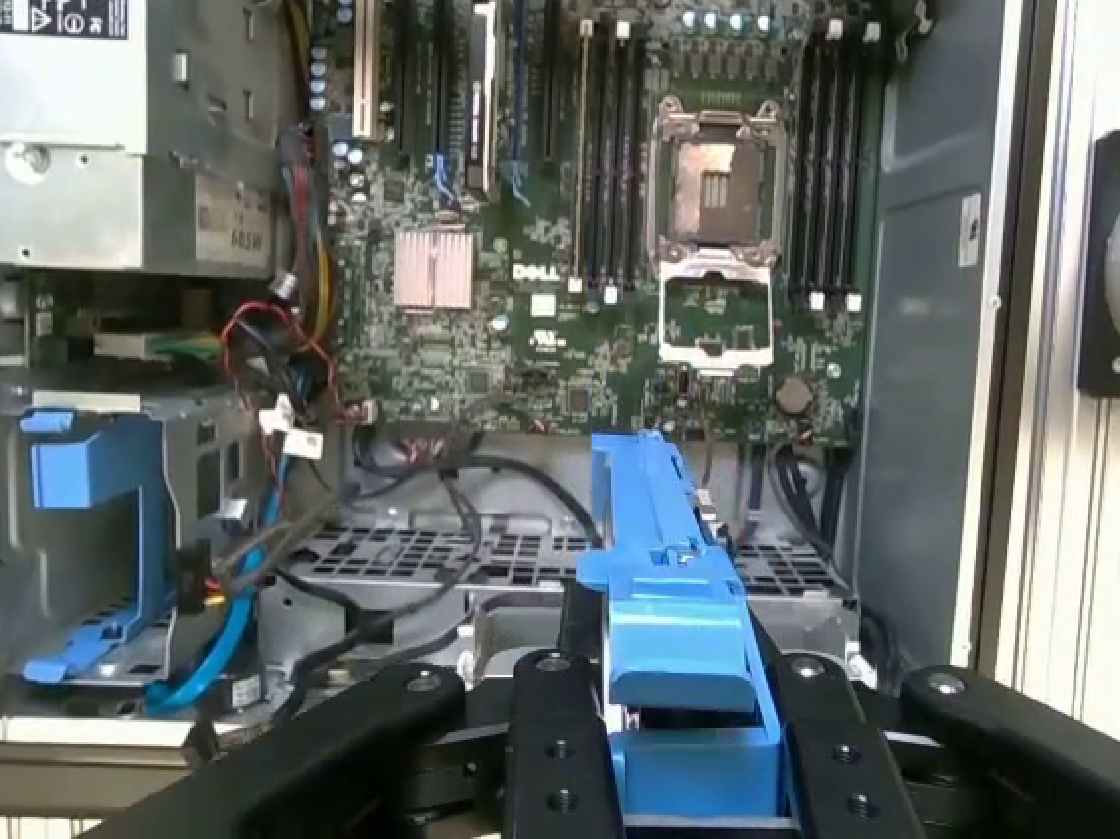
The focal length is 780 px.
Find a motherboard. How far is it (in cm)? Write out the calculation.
Pixel: (598, 127)
Edge pixels: (324, 152), (870, 175)
Span in the image = √((870 − 324)² + (175 − 152)²) = 546 px
Real span ≈ 30.9 cm
Depth = focal length × real span / span in the image = 780 × 30.9 / 546 = 44.1 cm
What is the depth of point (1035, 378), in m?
0.486
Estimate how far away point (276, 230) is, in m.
0.425
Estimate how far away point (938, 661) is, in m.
0.329
